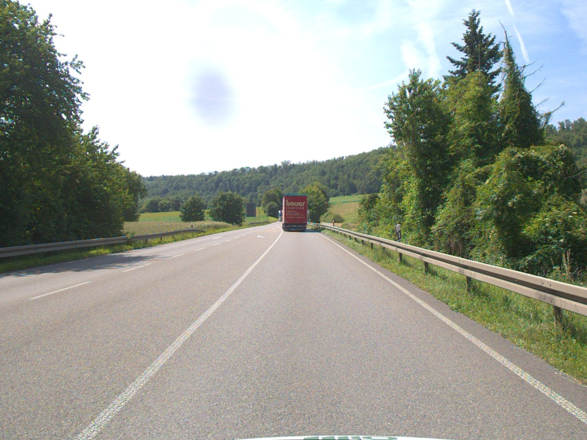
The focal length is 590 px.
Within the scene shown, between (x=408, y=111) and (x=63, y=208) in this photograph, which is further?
(x=63, y=208)

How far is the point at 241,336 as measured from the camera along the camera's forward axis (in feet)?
25.4

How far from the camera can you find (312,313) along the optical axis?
9592 millimetres

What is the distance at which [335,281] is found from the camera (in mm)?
14600

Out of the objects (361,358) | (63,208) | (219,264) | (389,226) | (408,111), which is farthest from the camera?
(389,226)

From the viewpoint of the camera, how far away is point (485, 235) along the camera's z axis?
79.8 ft

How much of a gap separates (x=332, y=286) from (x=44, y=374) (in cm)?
831

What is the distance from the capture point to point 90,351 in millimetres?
6898

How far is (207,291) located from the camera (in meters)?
12.5

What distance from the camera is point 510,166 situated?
21.1 metres

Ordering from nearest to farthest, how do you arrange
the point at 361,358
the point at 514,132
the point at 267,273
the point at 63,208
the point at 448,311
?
the point at 361,358, the point at 448,311, the point at 267,273, the point at 514,132, the point at 63,208

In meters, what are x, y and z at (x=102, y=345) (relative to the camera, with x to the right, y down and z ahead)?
(-2.29, 1.44, 7.24)

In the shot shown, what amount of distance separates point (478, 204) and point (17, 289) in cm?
1829

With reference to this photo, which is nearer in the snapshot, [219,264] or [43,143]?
[219,264]

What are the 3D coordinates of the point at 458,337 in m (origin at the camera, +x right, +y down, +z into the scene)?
(2.17, 1.47, 7.71)

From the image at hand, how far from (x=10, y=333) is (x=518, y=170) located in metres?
17.6

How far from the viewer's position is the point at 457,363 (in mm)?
6229

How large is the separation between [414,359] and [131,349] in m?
3.24

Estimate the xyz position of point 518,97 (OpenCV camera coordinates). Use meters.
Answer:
(10.88, -5.66, 28.20)

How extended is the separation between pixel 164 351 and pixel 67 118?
77.7ft

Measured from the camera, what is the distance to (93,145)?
121 ft

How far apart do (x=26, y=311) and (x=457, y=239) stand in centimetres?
1965

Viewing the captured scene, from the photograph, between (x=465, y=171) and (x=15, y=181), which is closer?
(x=15, y=181)
